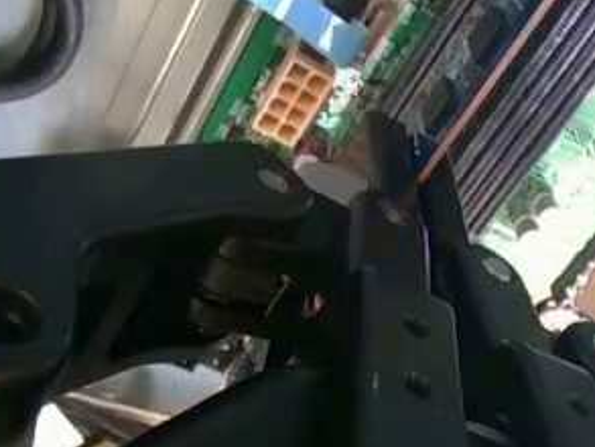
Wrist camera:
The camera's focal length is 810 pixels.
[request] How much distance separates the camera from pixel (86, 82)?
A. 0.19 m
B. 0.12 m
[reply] A
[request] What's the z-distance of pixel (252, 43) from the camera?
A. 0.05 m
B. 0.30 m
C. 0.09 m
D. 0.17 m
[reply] D
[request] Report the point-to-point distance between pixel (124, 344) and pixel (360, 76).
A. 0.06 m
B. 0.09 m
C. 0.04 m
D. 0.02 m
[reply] B
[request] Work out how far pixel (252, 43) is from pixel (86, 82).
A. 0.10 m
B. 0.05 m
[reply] B
